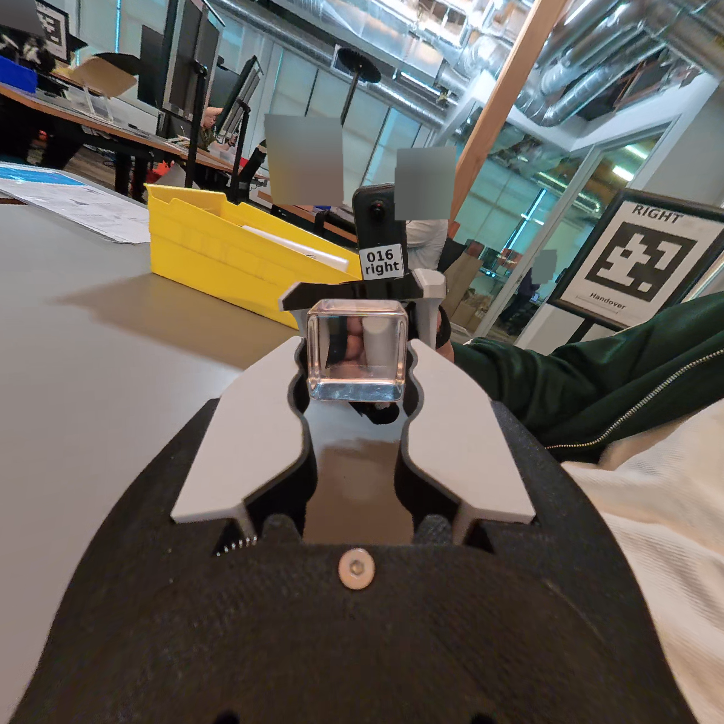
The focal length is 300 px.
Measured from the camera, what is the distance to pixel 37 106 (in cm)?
145.4

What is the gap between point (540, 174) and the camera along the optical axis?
4911 millimetres

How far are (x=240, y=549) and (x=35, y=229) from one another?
1.722ft

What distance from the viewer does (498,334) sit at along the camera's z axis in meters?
4.809

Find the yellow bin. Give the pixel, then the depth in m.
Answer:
(219, 250), 0.372 m

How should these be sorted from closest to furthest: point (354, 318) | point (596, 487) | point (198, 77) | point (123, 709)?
point (123, 709)
point (354, 318)
point (596, 487)
point (198, 77)

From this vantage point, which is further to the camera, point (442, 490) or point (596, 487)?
point (596, 487)

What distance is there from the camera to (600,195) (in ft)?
11.907

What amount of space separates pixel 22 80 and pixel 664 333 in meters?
2.831

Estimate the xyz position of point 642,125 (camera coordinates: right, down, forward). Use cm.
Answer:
(241.2, -203.9, 261.3)

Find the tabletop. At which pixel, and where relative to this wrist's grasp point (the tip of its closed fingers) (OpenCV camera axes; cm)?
(78, 352), offset (-21.6, 0.2, 8.9)

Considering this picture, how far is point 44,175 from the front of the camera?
0.543 meters

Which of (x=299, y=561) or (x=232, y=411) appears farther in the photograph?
(x=232, y=411)

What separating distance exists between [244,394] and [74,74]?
2.873 meters

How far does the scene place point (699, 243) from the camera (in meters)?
0.683

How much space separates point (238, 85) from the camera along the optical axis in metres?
1.212

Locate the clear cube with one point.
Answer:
(356,348)

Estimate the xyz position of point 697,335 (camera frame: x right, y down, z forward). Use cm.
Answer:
(32.0, -2.5, 29.0)

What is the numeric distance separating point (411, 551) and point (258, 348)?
1.058 ft

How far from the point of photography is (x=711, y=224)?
2.194ft
